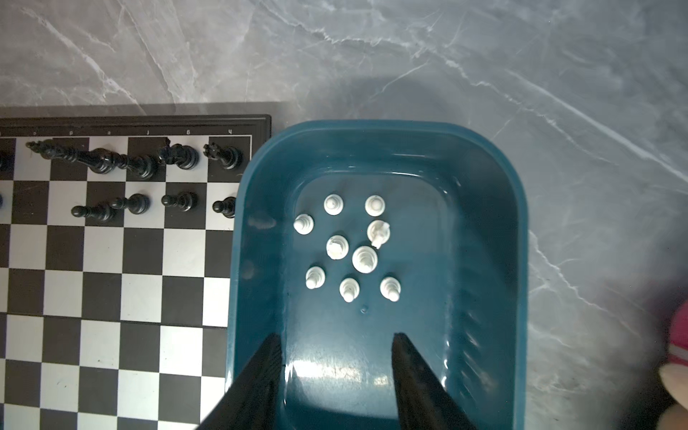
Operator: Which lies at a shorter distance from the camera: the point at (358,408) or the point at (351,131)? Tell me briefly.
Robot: I'd say the point at (351,131).
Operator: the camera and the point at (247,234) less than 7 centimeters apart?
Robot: no
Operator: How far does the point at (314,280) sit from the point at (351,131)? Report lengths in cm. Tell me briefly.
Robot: It's about 10.3 centimeters.
